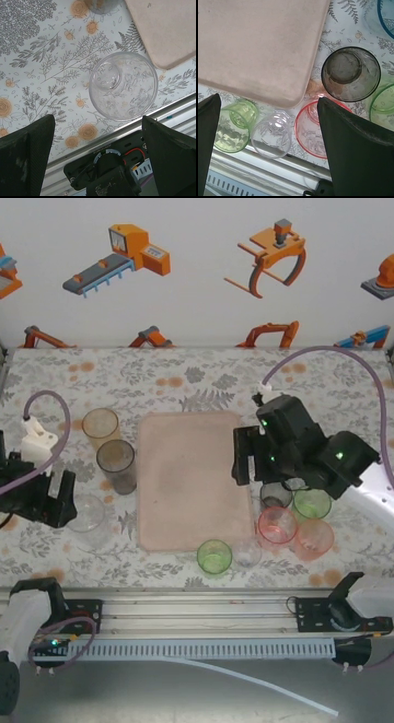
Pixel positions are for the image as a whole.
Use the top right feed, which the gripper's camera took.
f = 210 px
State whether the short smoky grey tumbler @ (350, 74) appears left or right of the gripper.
right
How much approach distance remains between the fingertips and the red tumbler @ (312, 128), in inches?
3.2 in
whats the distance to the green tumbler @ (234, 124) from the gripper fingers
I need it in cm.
27.4 cm
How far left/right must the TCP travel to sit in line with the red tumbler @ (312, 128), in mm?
74 mm to the right
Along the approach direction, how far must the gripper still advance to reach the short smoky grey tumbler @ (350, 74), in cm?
13.4 cm
